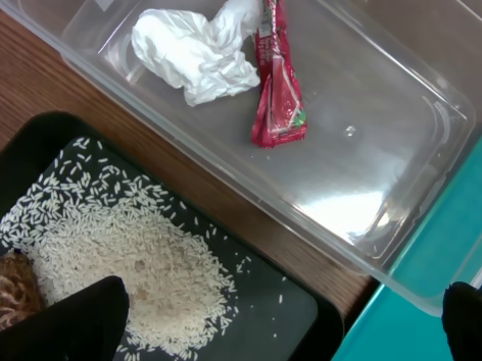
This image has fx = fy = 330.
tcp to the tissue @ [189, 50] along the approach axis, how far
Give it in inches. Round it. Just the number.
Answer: 6
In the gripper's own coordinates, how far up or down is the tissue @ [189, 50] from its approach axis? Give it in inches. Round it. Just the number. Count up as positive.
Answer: 2
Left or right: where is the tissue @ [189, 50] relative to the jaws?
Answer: left
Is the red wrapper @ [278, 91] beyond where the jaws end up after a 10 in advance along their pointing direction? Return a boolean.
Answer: False
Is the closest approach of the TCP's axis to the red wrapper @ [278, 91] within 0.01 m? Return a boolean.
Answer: False
